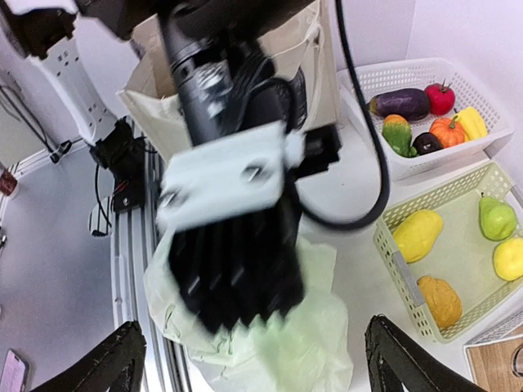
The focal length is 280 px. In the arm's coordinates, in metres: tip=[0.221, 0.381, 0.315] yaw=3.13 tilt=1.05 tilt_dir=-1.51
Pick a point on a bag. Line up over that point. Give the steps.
Bag: at (300, 52)
Going straight down, the gripper lands at: (284, 354)
Error right in the image ≈ 0.053 m
Error up in the image ≈ 0.310 m
Image right, in the arm's axes = (cos(yaw), sin(yaw)) = (cos(3.13), sin(3.13)) = (-1.000, 0.012)
Image up, in the arm's axes = (-sin(yaw), cos(yaw)) = (-0.012, -1.000)
Move = error right × image right + error up × image up = 0.053 × (-1.000, 0.012) + 0.310 × (-0.012, -1.000) = (-0.057, -0.309) m
New position = tip + move = (0.221, 0.381) + (-0.057, -0.309) = (0.164, 0.072) m
Distance to move = √((-0.057)² + (-0.309)²) = 0.314 m
Lined up to begin with (within 0.02 m)? 0.314 ≥ 0.02, so no
